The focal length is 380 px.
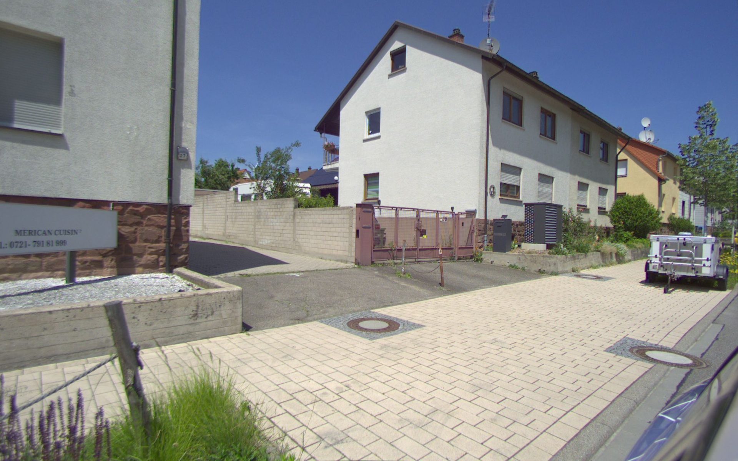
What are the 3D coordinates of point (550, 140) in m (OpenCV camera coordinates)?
(8.55, -3.78, 17.53)

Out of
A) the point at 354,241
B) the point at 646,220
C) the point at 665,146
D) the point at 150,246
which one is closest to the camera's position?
the point at 150,246

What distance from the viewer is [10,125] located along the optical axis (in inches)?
227

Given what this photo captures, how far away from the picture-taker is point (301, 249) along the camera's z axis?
12.6 meters

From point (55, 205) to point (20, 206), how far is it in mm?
543

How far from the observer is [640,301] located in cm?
768

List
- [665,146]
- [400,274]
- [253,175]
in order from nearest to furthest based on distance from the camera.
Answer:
[400,274] → [253,175] → [665,146]

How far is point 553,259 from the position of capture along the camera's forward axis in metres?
11.9

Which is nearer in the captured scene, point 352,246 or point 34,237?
point 34,237

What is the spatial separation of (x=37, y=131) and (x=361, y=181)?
45.7 ft

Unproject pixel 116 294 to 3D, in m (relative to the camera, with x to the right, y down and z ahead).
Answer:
(-3.14, 0.83, 4.85)

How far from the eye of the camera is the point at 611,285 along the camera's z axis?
9.90m

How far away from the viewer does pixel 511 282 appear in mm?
9602

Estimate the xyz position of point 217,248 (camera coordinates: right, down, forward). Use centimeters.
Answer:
(-539, 78, 1403)

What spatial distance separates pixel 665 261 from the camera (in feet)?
32.2

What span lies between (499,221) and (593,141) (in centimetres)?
1216

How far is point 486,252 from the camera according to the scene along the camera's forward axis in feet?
44.7

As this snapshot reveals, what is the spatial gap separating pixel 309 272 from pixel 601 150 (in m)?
20.8

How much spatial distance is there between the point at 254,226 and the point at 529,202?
1055cm

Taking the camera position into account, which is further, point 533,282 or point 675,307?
point 533,282

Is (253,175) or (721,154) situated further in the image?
(253,175)

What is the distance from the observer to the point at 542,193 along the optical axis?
1741 centimetres

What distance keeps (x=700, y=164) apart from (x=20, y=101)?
17.3m
